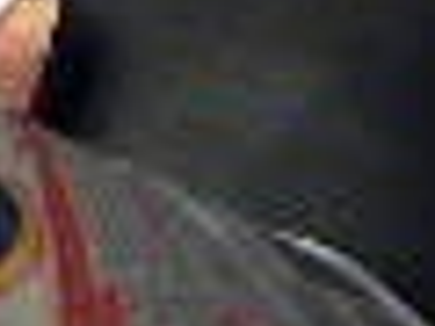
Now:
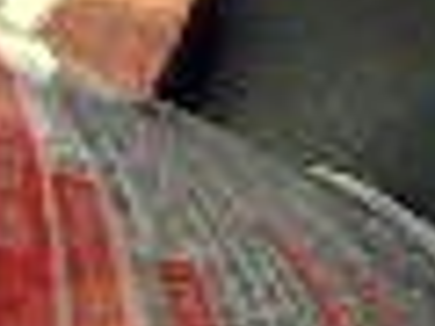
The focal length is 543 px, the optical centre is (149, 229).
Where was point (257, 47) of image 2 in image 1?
[131, 73]
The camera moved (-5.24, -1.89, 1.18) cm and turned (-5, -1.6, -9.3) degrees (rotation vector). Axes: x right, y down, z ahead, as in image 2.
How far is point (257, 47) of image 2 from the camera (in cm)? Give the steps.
Same point in image 1: (131, 73)
Lens distortion: too large to triangulate
Estimated depth ~ 30.6 cm
